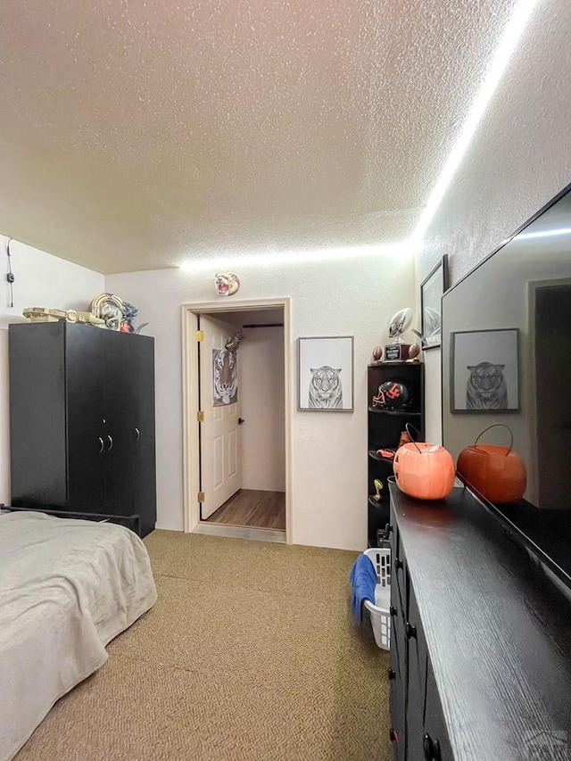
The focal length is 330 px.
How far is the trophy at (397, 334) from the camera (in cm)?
233.2
